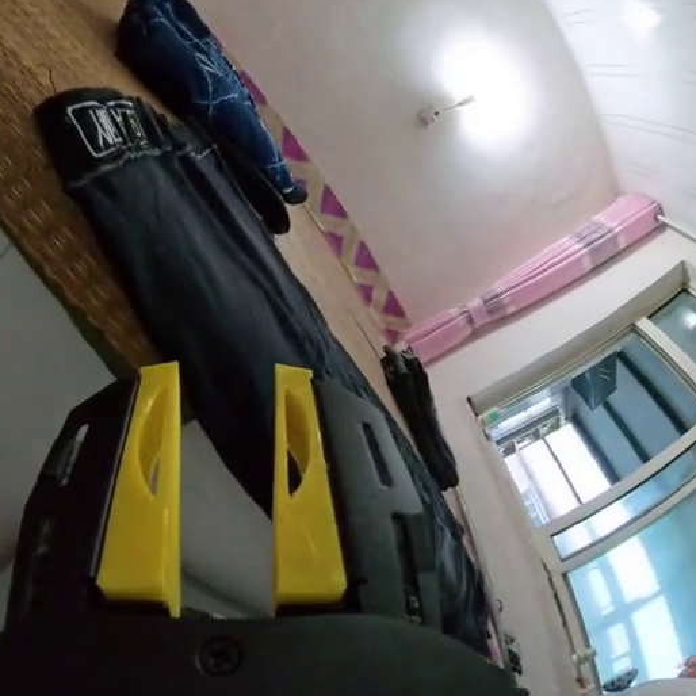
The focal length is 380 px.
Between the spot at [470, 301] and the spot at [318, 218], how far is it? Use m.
1.15m
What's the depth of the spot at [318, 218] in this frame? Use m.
2.33m
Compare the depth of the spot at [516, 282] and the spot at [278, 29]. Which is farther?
the spot at [516, 282]
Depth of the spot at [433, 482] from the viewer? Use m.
0.96m
